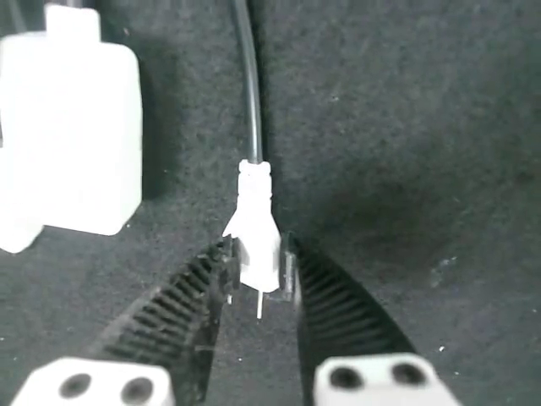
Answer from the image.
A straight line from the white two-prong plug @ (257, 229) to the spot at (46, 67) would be 6.9 centimeters long.
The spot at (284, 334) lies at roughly 15.2 centimeters from the camera.
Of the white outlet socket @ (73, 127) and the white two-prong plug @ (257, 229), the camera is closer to the white outlet socket.
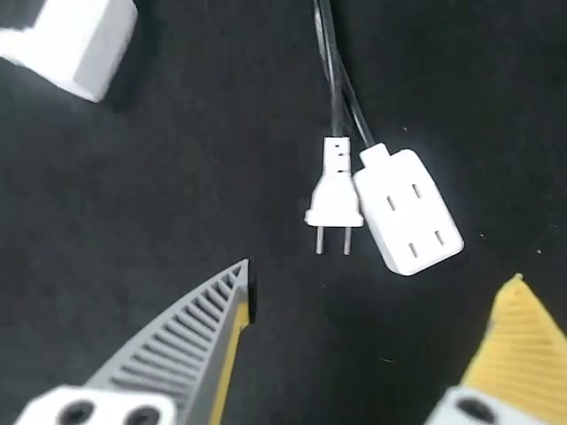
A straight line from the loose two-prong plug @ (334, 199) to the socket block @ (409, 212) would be 3.2 centimeters long.
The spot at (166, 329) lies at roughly 9.7 centimeters from the camera.
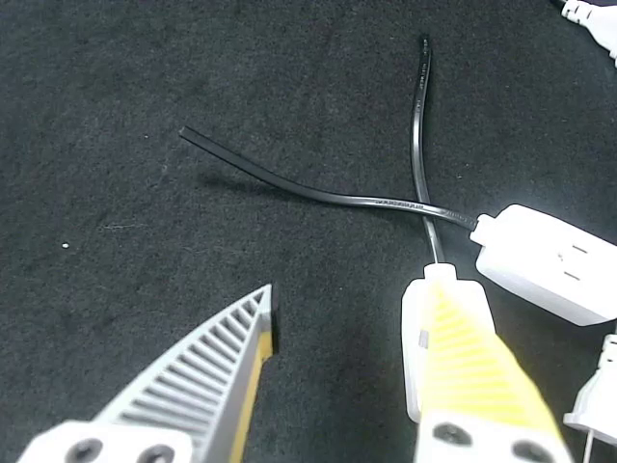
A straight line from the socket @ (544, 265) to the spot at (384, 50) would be 12.9 centimeters long.
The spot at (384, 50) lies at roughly 22.3 centimeters from the camera.
